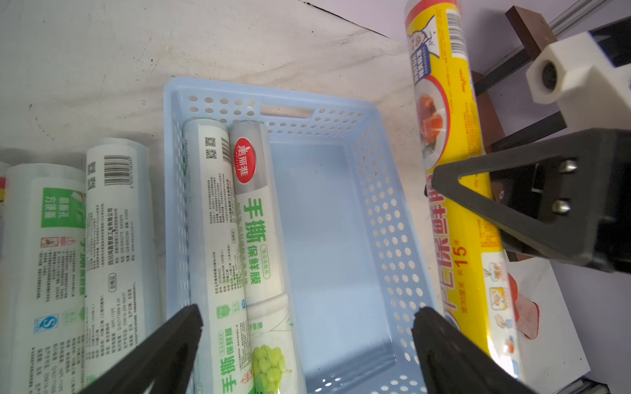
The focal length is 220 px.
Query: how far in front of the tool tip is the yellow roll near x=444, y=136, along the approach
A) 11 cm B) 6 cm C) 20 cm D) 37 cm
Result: A)
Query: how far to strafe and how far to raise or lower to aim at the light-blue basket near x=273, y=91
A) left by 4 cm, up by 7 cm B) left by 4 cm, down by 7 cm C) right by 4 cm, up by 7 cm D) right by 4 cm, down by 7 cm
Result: A)
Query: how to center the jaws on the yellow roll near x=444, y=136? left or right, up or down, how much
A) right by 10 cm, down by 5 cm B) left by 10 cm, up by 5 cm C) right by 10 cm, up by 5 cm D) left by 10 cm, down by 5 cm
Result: C)
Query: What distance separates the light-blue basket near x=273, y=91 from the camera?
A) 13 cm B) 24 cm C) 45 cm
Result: B)
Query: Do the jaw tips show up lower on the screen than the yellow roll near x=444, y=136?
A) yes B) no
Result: A)
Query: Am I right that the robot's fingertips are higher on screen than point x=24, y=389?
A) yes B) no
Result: A)
